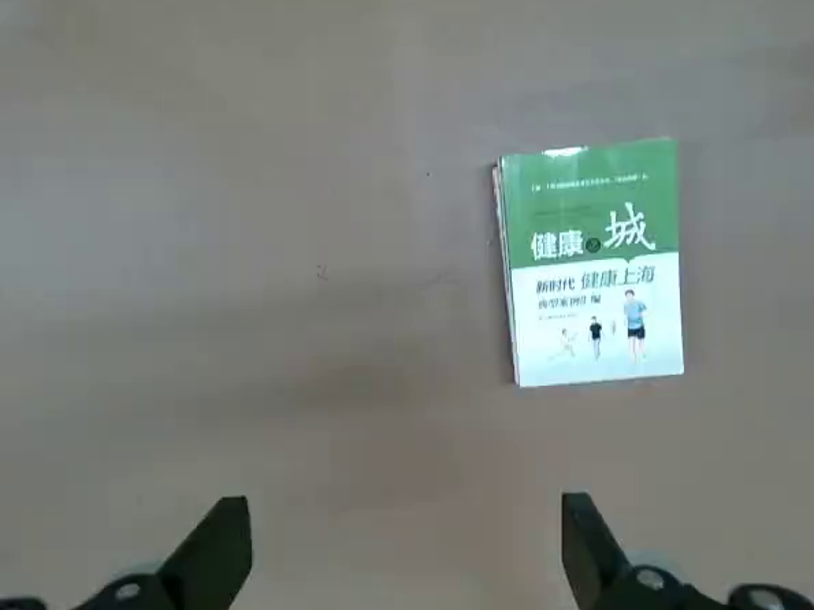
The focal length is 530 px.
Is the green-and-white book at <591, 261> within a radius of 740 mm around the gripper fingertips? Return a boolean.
True

